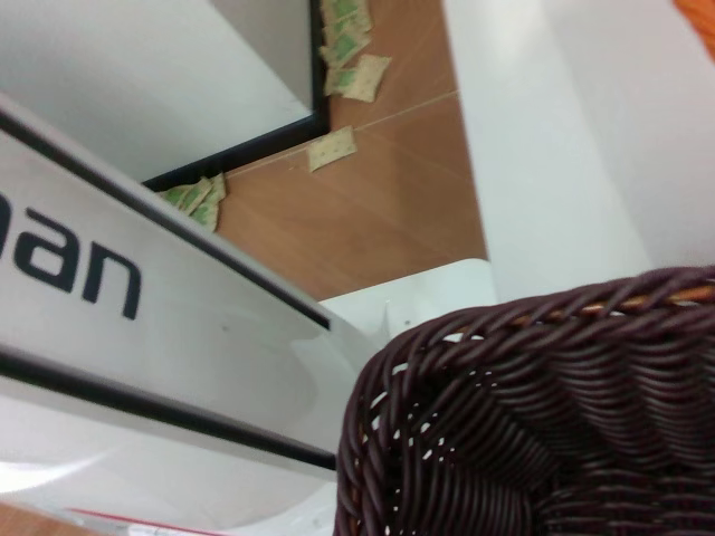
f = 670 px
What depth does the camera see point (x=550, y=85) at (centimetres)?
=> 30.4cm
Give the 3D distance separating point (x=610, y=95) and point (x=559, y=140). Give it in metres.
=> 0.027m
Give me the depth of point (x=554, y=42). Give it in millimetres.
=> 311mm
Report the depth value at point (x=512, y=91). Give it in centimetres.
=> 31.3cm
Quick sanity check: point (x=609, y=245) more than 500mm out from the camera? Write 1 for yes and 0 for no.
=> 0
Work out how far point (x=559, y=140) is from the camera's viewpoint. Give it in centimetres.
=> 29.1cm
